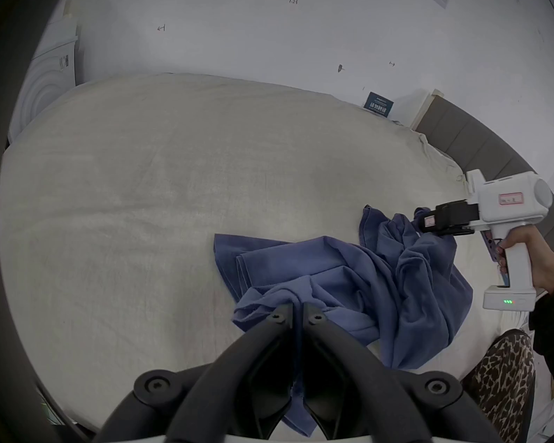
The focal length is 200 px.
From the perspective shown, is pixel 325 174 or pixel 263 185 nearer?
pixel 263 185

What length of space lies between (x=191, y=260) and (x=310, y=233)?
15.9cm

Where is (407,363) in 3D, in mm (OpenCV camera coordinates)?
(137, 159, 148)

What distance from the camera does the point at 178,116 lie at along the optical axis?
39.5cm

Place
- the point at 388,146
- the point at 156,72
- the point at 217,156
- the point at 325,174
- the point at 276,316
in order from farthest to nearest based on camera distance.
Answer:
the point at 156,72 → the point at 388,146 → the point at 325,174 → the point at 217,156 → the point at 276,316

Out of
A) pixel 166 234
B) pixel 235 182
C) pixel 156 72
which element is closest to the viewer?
pixel 166 234

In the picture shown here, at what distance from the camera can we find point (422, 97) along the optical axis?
2.796ft

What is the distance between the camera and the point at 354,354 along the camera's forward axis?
59mm

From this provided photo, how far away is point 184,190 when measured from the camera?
0.266 meters

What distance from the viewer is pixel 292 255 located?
21.0cm

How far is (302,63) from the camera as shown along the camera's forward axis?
2.615 ft

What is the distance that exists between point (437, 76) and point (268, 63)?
1.031 meters

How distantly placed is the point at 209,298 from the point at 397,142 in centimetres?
80.9

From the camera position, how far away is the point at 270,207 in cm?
28.2

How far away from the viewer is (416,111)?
3.071ft

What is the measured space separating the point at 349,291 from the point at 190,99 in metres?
0.616

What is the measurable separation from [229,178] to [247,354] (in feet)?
0.889

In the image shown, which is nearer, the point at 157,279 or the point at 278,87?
the point at 157,279

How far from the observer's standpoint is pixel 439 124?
2.431 ft

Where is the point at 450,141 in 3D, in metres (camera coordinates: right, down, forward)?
(0.856, -0.409, 0.678)

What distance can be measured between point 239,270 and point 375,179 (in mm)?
361

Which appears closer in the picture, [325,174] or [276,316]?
[276,316]

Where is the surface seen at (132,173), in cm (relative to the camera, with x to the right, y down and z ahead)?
(-23.6, -7.5, 26.2)
